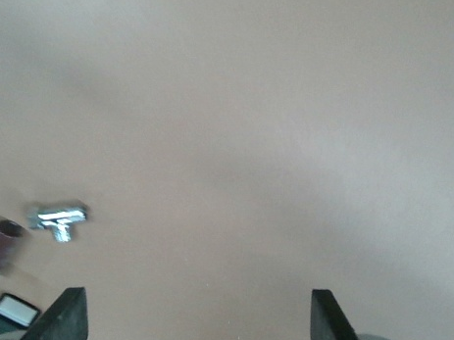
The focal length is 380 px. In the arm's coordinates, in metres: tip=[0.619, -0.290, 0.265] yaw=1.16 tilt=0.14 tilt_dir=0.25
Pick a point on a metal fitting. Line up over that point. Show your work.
Metal fitting: pixel (57, 218)
Where the gripper would land: (192, 175)
Offset right in the picture: about -0.148 m
Offset up in the picture: about -0.039 m
Picture right, in the arm's axes = (cos(yaw), sin(yaw)) = (cos(1.16), sin(1.16)) = (0.399, 0.917)
Picture up, in the arm's axes = (-sin(yaw), cos(yaw)) = (-0.917, 0.399)
Move = offset right * picture right + offset up * picture up = -0.148 * (0.399, 0.917) + (-0.039) * (-0.917, 0.399) = (-0.023, -0.151) m
Goal = tip + move = (0.619, -0.290) + (-0.023, -0.151) = (0.596, -0.441) m
Distance to move = sqrt((-0.023)^2 + (-0.151)^2) = 0.153 m
Lined up already (within 0.02 m)? 0.153 >= 0.02, so no
